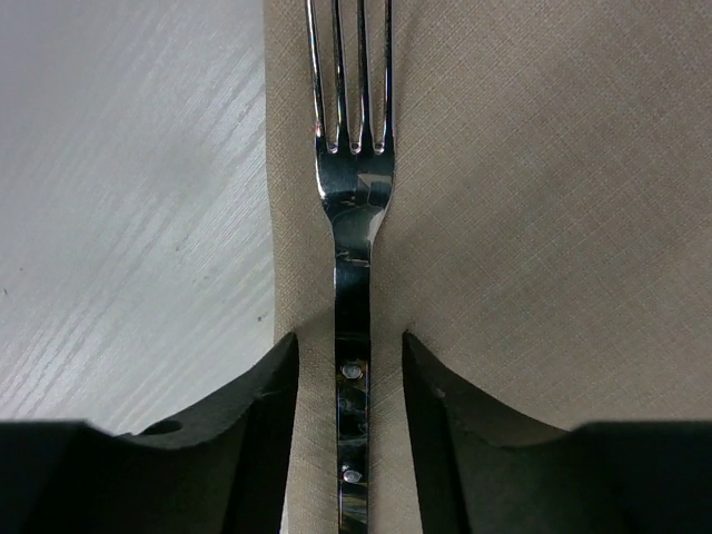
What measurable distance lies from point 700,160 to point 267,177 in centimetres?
12.9

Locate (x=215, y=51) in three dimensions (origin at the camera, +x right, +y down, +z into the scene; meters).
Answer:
(-0.041, -0.064, 0.128)

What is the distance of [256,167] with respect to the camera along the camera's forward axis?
0.14 m

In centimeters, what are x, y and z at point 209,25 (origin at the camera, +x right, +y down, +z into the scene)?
(-4.2, -7.1, 12.6)

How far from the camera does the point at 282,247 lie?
145 millimetres

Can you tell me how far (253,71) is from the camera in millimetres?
129

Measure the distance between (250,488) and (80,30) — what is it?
0.14 metres

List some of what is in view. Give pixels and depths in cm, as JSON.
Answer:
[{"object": "fork", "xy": [355, 201], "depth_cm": 13.6}]

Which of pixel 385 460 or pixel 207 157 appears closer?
pixel 207 157

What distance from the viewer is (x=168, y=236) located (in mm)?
149

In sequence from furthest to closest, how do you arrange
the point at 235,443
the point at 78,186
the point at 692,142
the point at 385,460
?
the point at 385,460 → the point at 78,186 → the point at 692,142 → the point at 235,443

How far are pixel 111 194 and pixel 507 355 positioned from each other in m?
0.15

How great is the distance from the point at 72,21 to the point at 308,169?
83 millimetres

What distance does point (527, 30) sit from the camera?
0.387 ft

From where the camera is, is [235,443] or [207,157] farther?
[207,157]

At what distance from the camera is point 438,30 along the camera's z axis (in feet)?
0.39

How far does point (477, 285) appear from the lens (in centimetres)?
14.4

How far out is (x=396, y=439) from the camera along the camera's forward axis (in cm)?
16.7
